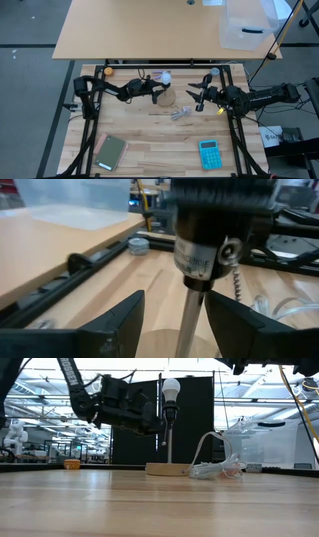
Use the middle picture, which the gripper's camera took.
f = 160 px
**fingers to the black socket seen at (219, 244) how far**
48mm.

